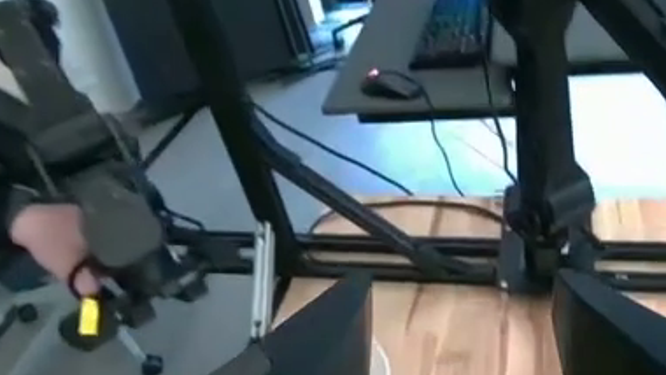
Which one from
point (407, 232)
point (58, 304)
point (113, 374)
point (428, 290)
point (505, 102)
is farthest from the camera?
point (58, 304)

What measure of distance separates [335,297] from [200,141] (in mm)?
3229

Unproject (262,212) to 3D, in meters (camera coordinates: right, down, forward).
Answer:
(-0.093, 0.035, 0.792)

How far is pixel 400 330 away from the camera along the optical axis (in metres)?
0.742

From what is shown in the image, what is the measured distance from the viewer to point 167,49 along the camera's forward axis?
3.400 metres

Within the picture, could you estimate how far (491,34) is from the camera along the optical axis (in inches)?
46.85

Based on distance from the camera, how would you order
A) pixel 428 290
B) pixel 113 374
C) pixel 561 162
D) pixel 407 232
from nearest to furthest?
1. pixel 561 162
2. pixel 428 290
3. pixel 407 232
4. pixel 113 374

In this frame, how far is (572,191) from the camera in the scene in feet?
2.125

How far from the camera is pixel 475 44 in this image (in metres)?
1.158

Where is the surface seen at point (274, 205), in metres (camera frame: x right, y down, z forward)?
(-0.075, 0.025, 0.780)

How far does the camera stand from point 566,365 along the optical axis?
0.092 metres

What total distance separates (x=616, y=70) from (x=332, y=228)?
55.5cm

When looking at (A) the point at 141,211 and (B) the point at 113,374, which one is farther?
(B) the point at 113,374

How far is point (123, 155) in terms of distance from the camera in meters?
0.527

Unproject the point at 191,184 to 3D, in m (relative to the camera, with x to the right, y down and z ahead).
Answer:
(-0.669, -0.011, 2.872)

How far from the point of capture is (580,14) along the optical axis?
105.4cm

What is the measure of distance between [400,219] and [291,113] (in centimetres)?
231.2

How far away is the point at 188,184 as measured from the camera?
9.450ft

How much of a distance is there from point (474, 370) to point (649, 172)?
74.44 inches

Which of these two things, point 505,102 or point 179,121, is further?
point 179,121

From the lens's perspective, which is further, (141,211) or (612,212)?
(612,212)

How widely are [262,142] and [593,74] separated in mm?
601

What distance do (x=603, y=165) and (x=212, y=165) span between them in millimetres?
1880
